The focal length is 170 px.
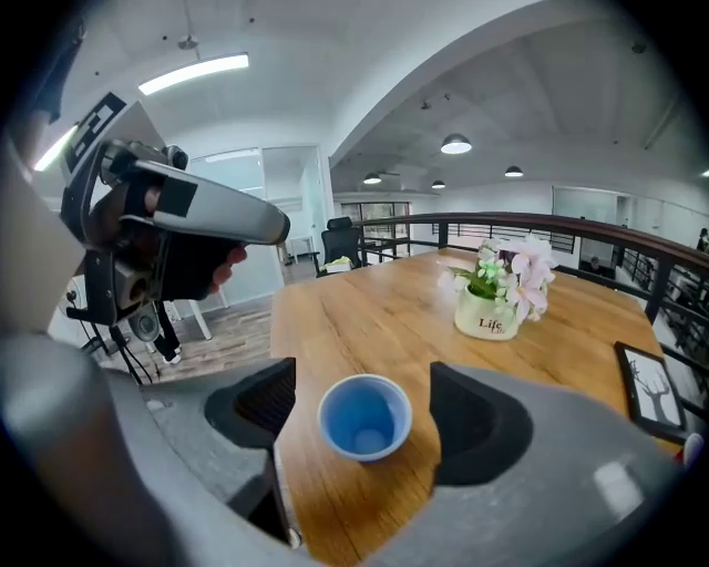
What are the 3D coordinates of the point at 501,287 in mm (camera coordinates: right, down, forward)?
(187, 10, 182)

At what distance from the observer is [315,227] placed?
326.8 centimetres

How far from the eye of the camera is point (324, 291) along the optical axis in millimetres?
544

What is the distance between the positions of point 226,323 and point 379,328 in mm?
2571

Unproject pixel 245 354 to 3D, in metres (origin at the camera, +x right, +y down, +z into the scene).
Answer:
(-1.129, 0.753, 1.407)

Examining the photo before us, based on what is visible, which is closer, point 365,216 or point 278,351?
point 278,351

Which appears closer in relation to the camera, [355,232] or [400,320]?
[400,320]

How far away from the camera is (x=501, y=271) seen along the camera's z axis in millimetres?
187

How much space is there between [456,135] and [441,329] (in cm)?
310.8

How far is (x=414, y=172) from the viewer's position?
15.985 ft

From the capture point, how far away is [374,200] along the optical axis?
5.646 meters

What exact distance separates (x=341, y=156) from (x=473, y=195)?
15.277 feet

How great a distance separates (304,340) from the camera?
1.057ft

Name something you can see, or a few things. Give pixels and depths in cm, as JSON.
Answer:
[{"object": "blue cup", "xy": [365, 416], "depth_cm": 14.6}]

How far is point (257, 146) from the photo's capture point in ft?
6.230

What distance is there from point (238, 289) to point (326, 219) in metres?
1.947

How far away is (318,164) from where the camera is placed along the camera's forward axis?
94.63 inches

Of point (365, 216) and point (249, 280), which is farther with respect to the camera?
point (365, 216)
